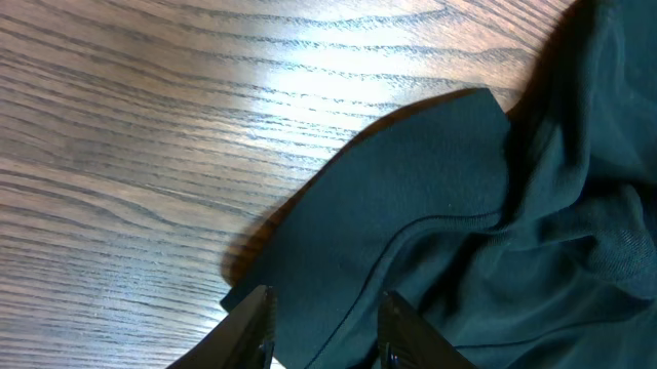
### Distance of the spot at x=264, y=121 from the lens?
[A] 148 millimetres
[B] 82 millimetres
A

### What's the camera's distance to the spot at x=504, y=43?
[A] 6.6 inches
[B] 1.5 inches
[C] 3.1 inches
A

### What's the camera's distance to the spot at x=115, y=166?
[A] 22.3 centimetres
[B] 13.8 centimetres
B

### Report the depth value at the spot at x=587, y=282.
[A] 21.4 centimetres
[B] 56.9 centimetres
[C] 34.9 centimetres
A

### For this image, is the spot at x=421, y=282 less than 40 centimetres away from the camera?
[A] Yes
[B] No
A

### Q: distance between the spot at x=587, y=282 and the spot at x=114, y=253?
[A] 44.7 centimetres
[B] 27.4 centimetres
B

